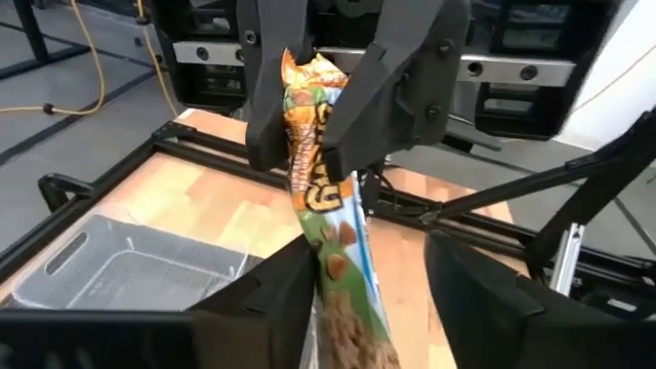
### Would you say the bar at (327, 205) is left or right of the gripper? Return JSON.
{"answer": "left"}

